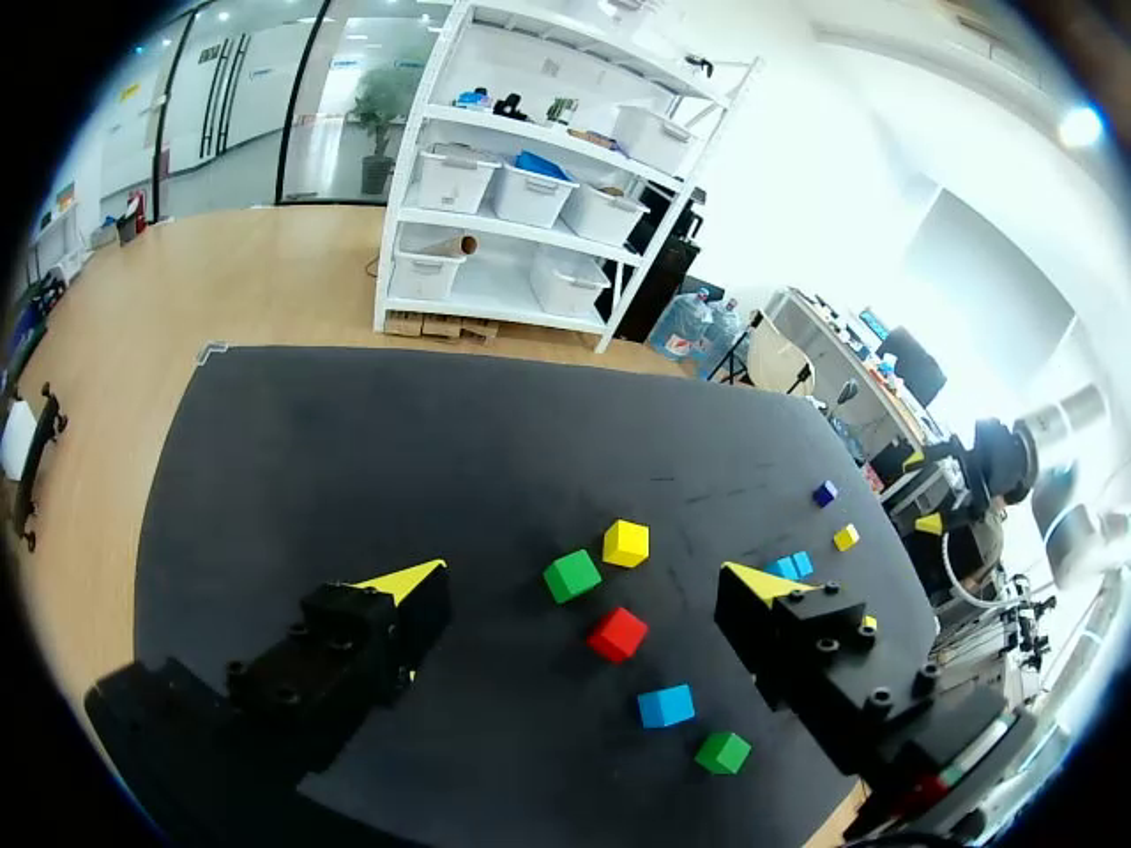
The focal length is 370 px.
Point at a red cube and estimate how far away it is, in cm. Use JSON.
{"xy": [619, 635], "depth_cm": 24.6}
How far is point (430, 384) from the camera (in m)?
0.368
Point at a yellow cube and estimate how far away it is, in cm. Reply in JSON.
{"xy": [626, 539], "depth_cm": 30.7}
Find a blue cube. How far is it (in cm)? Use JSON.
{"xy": [665, 707], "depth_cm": 21.5}
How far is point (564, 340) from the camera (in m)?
1.850
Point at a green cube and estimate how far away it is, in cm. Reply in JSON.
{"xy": [571, 575], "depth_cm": 26.5}
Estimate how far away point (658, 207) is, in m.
1.544
